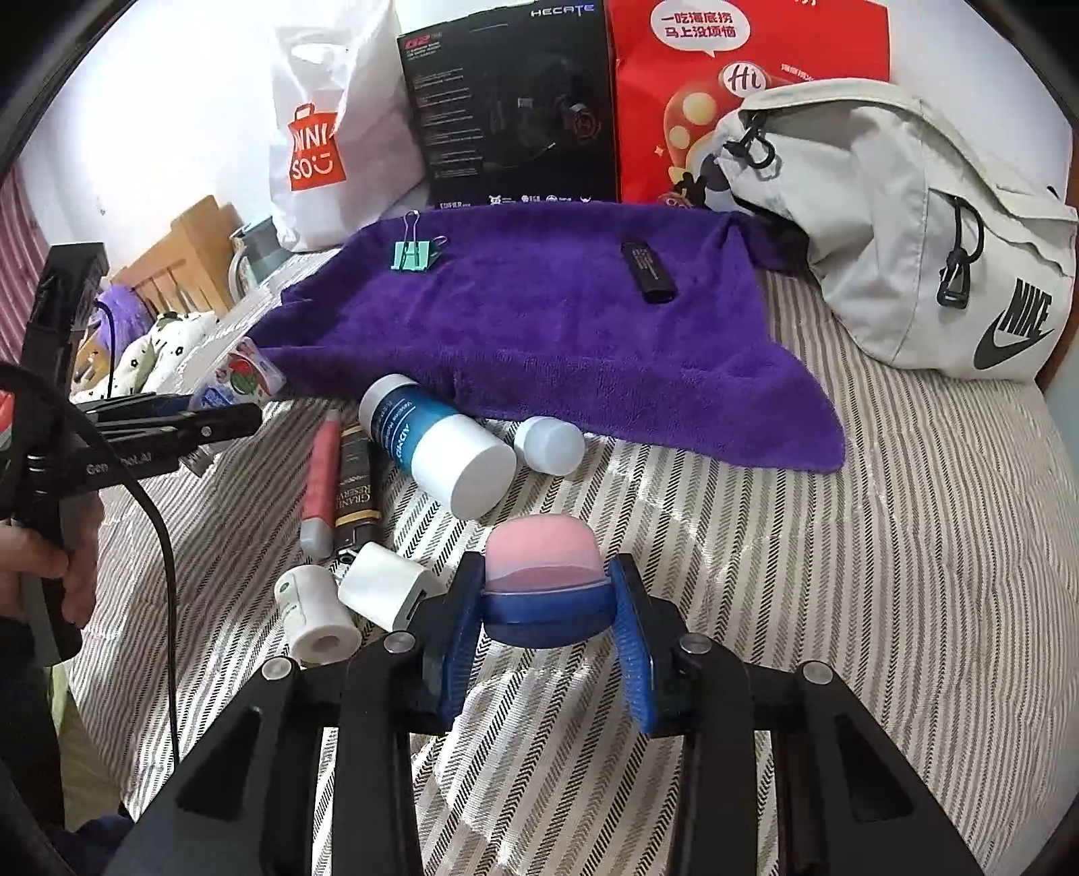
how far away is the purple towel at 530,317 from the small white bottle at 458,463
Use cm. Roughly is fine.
Approximately 13 cm
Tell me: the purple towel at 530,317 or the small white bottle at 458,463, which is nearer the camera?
The small white bottle
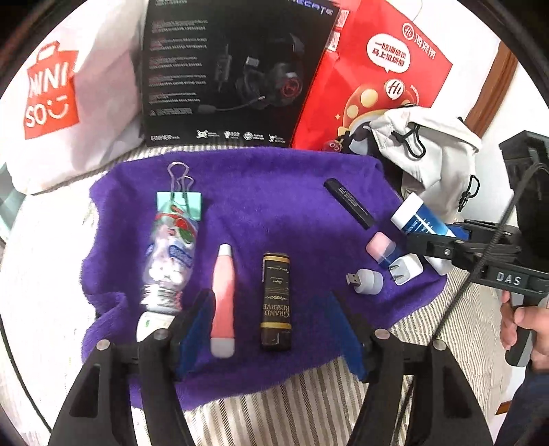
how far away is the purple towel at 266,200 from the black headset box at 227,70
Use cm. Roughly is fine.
Approximately 16 cm
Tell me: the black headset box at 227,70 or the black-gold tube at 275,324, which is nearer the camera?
The black-gold tube
